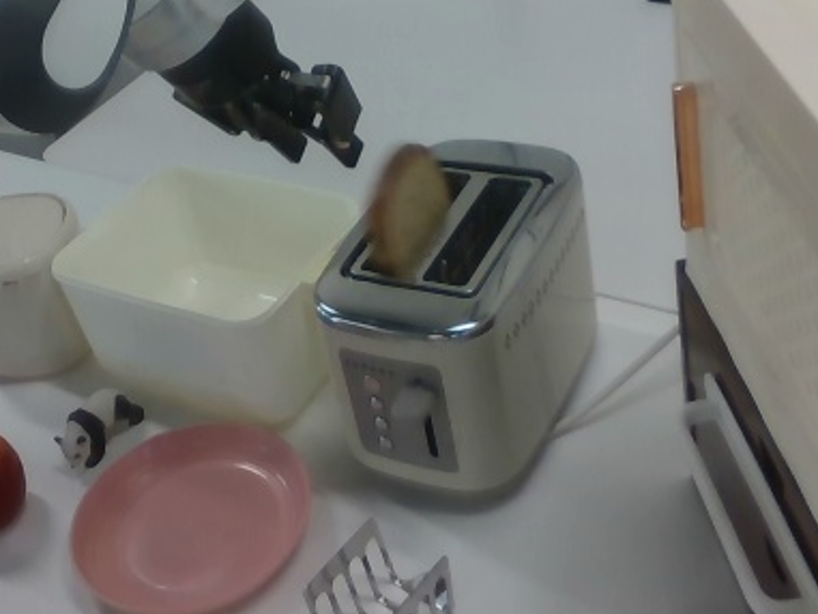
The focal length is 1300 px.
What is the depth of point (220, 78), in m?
0.809
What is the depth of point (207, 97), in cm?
82.3
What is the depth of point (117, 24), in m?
0.695
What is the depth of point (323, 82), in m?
0.826
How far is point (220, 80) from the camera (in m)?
0.810
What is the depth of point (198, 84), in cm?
81.1
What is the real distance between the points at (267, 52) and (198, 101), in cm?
5.4
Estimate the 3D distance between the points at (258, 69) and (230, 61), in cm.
2.4
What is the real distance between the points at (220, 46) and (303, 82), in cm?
6.8
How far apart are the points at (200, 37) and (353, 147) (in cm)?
17.0
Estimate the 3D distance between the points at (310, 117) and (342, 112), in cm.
3.1
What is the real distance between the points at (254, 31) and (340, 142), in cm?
11.9
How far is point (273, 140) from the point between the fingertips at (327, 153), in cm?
4.1
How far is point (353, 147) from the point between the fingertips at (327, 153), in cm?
4.1
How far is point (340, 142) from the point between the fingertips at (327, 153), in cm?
4.6
